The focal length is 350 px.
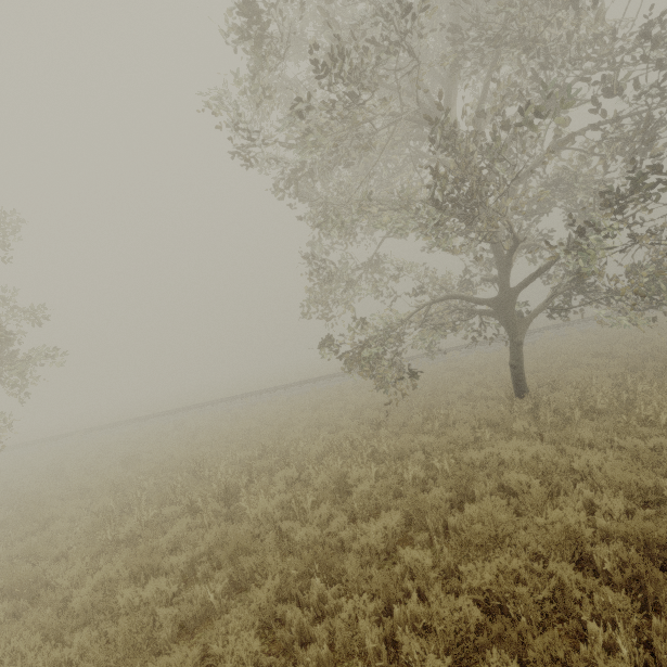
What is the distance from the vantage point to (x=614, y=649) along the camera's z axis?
3.44 m

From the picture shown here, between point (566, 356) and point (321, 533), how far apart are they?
14.5 m

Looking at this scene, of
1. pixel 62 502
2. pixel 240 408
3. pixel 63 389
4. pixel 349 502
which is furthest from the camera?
pixel 63 389

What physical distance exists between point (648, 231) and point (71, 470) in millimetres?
21583

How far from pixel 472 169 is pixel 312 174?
4779mm

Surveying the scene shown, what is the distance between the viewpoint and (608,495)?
218 inches

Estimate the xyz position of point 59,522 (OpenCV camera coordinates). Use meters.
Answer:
(-7.21, 4.97, 9.01)

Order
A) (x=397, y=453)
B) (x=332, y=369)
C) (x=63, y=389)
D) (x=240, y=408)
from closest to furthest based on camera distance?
(x=397, y=453) → (x=240, y=408) → (x=332, y=369) → (x=63, y=389)

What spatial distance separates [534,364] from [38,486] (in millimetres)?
20864

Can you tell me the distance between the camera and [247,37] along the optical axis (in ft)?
21.7

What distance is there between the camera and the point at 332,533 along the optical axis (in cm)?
626

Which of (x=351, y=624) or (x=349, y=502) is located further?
(x=349, y=502)

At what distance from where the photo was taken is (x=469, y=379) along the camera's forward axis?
16.3 m

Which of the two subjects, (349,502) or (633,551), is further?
(349,502)

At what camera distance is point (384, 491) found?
7.08 meters

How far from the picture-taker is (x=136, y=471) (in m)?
12.8

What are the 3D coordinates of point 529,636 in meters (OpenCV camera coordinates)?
(1.90, 2.94, 3.37)

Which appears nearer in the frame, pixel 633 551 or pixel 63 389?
pixel 633 551

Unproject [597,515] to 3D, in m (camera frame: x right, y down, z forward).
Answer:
(3.94, 2.73, 5.22)

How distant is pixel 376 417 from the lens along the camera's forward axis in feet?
39.2

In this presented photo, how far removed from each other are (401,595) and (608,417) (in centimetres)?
734
